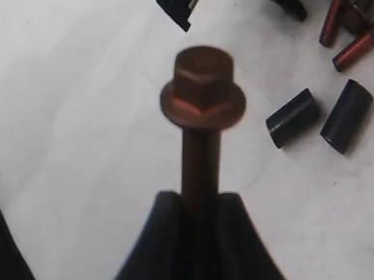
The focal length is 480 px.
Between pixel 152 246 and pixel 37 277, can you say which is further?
pixel 37 277

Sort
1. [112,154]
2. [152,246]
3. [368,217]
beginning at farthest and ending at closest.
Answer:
[112,154]
[368,217]
[152,246]

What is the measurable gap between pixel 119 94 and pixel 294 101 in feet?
0.497

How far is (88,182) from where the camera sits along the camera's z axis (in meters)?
0.395

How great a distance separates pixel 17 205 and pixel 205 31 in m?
0.225

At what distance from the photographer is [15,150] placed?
1.443ft

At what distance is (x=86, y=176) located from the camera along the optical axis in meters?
0.397

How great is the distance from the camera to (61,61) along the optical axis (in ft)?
1.379

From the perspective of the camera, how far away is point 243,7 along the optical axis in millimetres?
324

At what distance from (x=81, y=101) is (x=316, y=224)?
0.711ft

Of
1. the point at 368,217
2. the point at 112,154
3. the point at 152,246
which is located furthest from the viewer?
the point at 112,154

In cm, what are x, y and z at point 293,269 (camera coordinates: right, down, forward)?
(6.2, 7.5, 29.3)

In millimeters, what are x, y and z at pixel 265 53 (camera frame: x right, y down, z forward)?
(52, -57, 313)

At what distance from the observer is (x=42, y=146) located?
424 mm

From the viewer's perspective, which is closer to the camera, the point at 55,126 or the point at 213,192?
the point at 213,192

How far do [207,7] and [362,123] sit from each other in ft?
0.450

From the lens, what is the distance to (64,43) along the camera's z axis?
0.420m

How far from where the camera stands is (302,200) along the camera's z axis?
294mm

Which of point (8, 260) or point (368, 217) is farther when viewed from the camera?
point (8, 260)

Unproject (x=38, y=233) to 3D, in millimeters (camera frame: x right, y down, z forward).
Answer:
(-121, 75, 416)

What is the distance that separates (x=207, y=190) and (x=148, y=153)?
26.2 cm

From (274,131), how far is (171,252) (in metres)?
0.212

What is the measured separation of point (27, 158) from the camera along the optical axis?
431 mm
